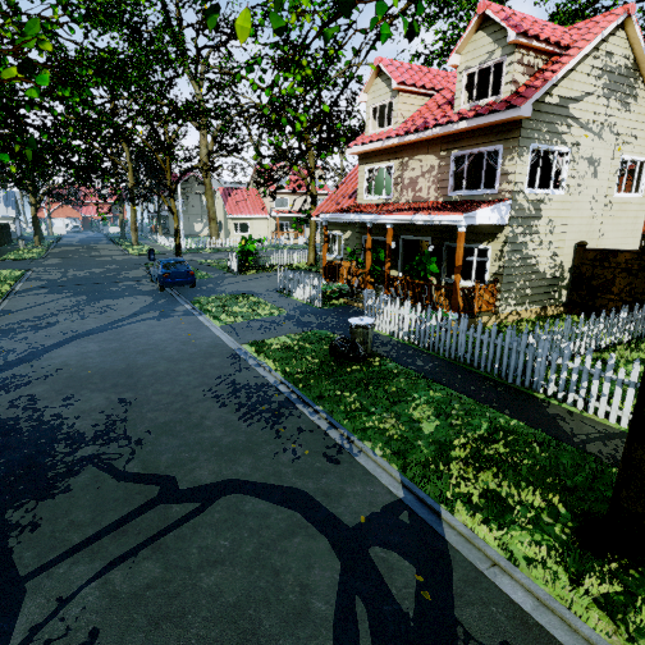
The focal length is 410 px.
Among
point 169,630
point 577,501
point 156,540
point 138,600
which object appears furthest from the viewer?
point 577,501

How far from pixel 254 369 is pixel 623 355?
923 centimetres

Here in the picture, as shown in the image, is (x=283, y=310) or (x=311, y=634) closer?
(x=311, y=634)

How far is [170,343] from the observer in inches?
464

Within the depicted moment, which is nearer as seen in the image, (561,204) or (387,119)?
(561,204)

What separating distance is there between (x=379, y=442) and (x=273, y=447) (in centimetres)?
173

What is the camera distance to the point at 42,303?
54.7 ft

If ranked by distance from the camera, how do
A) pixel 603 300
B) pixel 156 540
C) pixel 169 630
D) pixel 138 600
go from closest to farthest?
pixel 169 630
pixel 138 600
pixel 156 540
pixel 603 300

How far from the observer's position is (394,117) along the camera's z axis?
53.4ft

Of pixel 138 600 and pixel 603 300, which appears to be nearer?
pixel 138 600

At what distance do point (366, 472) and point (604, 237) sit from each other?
568 inches

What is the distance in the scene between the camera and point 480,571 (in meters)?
4.49

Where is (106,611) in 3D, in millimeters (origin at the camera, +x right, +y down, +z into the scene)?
(-2060, 2747, 3847)

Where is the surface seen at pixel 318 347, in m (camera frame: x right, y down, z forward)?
(-0.14, 0.68, 11.29)

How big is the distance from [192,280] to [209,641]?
1747cm

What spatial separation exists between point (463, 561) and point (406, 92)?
16415mm

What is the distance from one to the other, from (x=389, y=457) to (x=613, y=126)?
47.8 ft

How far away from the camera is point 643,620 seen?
398 centimetres

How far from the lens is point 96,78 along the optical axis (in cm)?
654

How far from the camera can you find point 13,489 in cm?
548

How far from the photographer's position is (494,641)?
3.74 meters

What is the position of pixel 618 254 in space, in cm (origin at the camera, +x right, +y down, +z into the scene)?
(941, -219, 1343)

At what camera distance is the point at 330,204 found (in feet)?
74.9
